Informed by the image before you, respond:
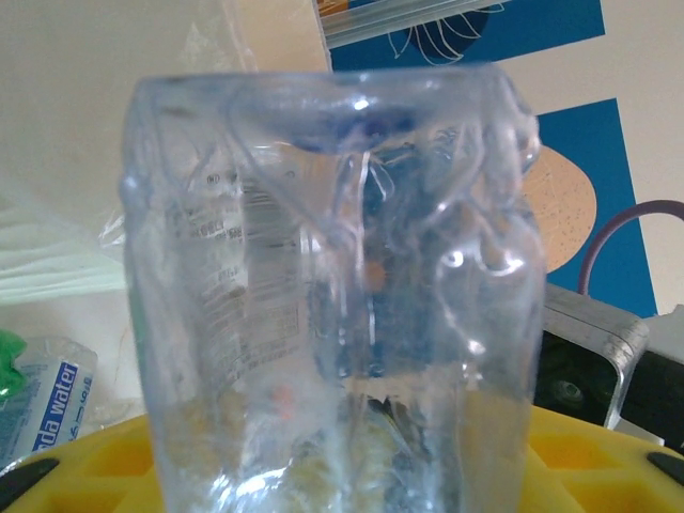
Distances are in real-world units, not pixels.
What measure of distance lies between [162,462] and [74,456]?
15 mm

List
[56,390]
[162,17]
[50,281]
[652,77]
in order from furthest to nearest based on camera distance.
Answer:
[652,77] → [56,390] → [50,281] → [162,17]

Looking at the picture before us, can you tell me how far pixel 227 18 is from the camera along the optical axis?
114 millimetres

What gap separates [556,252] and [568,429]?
2.485ft

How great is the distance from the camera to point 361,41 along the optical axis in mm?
777

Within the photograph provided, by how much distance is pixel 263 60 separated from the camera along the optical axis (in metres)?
0.345

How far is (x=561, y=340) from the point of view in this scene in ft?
0.400

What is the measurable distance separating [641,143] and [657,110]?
6.0 cm

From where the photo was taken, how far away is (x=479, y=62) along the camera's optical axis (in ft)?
2.456

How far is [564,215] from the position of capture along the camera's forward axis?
74.1 cm

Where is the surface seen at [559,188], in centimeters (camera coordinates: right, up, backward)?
(38.5, 11.9, -74.1)

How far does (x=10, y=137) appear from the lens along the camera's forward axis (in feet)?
0.423

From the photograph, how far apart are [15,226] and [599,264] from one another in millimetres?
820

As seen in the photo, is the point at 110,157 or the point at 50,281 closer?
the point at 110,157

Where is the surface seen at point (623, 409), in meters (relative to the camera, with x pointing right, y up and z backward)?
(0.082, -0.045, -0.122)

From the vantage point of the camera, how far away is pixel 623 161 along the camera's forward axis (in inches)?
28.50

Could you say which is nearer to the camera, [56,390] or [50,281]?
[50,281]
